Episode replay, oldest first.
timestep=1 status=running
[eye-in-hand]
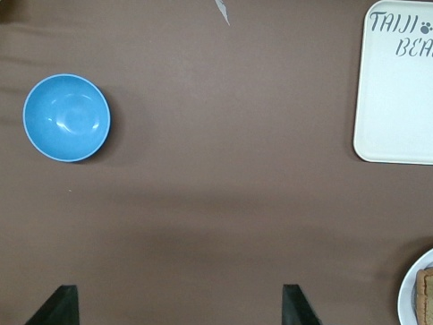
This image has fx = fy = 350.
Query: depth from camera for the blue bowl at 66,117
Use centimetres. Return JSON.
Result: {"estimate_cm": 56.0}
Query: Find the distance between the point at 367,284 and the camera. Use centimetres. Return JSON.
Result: {"estimate_cm": 62.4}
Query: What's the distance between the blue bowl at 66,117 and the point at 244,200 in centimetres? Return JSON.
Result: {"estimate_cm": 32.7}
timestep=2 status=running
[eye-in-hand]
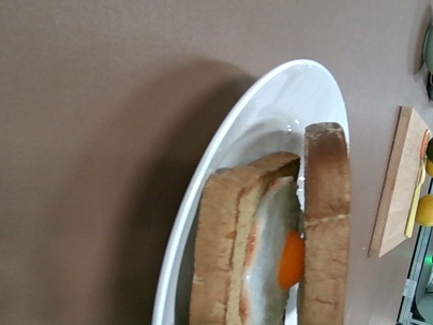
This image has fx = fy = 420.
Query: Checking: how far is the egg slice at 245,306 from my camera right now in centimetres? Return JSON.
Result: {"estimate_cm": 18.5}
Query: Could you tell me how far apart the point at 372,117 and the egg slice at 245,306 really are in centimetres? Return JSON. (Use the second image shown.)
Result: {"estimate_cm": 36.5}
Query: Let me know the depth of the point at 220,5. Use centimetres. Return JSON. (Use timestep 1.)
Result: {"estimate_cm": 56.3}
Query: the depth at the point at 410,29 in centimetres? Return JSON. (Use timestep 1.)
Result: {"estimate_cm": 57.4}
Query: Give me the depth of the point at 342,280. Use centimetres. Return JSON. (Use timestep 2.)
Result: {"estimate_cm": 18.1}
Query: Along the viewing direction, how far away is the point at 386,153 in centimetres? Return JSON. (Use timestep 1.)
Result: {"estimate_cm": 59.7}
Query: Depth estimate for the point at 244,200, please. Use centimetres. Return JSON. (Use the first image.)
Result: {"estimate_cm": 60.0}
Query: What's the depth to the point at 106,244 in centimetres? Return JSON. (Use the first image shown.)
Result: {"estimate_cm": 59.9}
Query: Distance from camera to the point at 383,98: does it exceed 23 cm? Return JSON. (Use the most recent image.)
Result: {"estimate": true}
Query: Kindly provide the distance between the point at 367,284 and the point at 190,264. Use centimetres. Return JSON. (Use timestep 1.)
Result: {"estimate_cm": 31.7}
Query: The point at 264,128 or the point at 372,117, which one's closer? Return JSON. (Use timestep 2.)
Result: {"estimate": "point at 264,128"}
